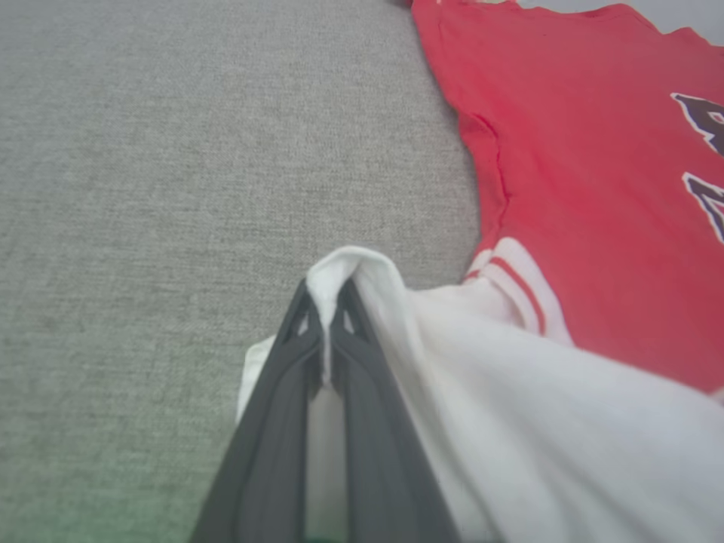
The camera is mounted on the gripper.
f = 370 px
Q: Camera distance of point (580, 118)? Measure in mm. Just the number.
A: 178
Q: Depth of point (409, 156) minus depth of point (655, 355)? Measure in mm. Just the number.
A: 35
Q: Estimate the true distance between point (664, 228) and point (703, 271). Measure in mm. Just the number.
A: 20
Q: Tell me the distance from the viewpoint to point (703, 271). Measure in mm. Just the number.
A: 130
